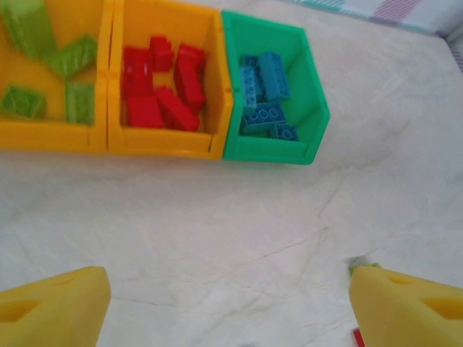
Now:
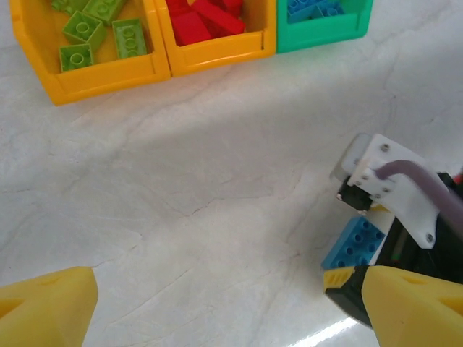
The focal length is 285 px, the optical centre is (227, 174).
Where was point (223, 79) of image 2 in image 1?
[165, 167]
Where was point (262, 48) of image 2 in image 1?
[208, 151]
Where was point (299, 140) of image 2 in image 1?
[221, 250]
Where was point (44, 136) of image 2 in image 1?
out of view
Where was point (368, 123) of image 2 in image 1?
[295, 249]
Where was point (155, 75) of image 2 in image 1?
[89, 147]
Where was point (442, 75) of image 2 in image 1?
[373, 218]
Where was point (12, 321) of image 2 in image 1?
on the gripper
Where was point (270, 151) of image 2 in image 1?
[187, 255]
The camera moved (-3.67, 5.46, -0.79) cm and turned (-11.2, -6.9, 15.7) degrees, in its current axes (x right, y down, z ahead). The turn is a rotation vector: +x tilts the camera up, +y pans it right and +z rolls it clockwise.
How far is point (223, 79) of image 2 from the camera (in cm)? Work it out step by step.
Same point in image 1: (165, 167)
Lens distortion: small
Without the rotation = (165, 167) rotated by (11.2, 6.9, -15.7) degrees = (192, 124)
Shift in y = 124 − 79 = 45 px
Pixels from centre = 124 − 174 = -50 px
Depth = (focal length × move down − pixels from centre × move ahead) / shift = (285 × 5.46 − (-50) × (-0.79)) / 45 = (1556.1 − 39.5) / 45 = 1516.6 / 45 = 33.7 cm
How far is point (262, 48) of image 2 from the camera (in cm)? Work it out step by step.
Same point in image 1: (208, 151)
Lens distortion: small
Without the rotation = (208, 151) rotated by (11.2, 6.9, -15.7) degrees = (228, 96)
Shift in y = 96 − 48 = 48 px
Pixels from centre = 96 − 174 = -78 px
Depth = (focal length × move down − pixels from centre × move ahead) / shift = (285 × 5.46 − (-78) × (-0.79)) / 48 = (1556.1 − 61.62) / 48 = 1494.48 / 48 = 31.1 cm
